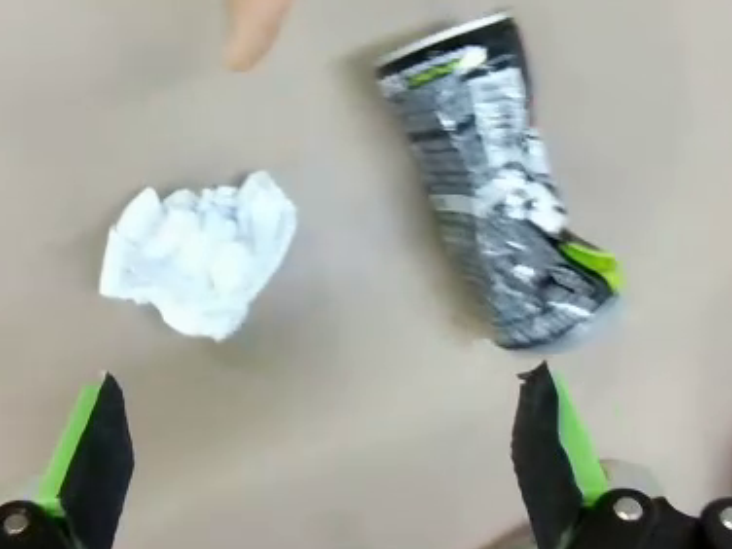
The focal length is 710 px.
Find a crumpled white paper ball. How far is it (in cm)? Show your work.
Location: (199, 254)
Endpoints: (127, 206), (270, 276)
Size in the image = sqrt((270 - 127)**2 + (276 - 206)**2) = 159 px
Physical size ~ 5.2 cm
Depth = focal length * physical size / size in the image = 710 * 5.2 / 159 = 23.2 cm
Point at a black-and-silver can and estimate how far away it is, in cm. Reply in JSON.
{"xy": [495, 183], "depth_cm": 21.7}
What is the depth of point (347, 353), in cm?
24.9
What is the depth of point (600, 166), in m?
0.27
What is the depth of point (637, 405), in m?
0.27
